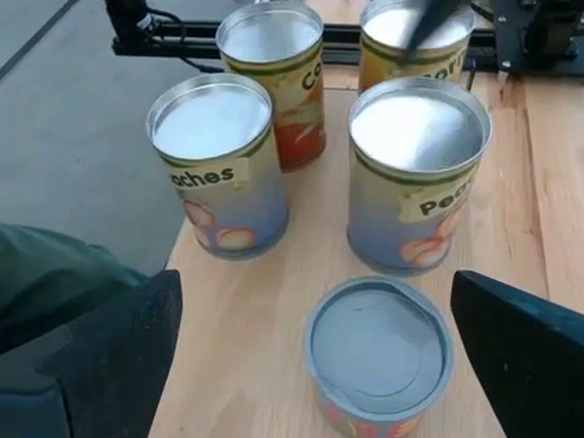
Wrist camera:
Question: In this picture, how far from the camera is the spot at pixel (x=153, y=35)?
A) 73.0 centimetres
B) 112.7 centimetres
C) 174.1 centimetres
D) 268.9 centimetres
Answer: A

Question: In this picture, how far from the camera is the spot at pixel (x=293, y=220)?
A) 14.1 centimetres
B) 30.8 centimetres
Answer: B

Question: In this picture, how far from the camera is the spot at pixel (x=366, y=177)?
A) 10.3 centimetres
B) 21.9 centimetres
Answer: B

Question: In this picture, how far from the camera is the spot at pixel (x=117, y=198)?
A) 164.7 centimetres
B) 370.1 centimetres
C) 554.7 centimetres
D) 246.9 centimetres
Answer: A

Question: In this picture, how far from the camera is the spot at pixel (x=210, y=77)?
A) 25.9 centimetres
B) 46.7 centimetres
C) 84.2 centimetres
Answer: A

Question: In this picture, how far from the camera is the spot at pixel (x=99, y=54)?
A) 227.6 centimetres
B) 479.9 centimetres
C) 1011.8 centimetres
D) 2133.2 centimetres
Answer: A

